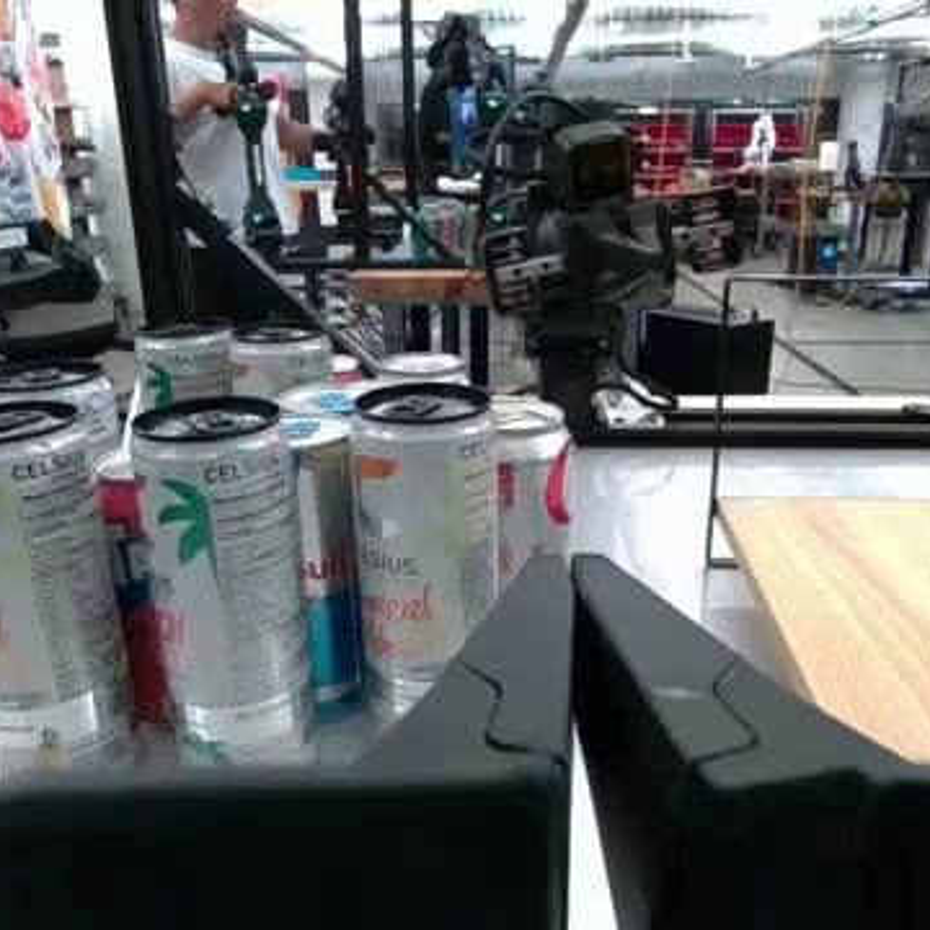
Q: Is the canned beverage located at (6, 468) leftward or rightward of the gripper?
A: left
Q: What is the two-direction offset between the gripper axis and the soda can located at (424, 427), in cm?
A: 3.2 centimeters to the left, then 4.1 centimeters down
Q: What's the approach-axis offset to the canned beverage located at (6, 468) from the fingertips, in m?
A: 0.172 meters
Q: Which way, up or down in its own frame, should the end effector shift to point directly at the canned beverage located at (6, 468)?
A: down
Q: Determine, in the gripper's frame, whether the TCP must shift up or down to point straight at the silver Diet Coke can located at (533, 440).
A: down
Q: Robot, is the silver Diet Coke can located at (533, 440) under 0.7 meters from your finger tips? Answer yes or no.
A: yes
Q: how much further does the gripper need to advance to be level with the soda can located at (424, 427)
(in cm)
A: 20.1 centimeters
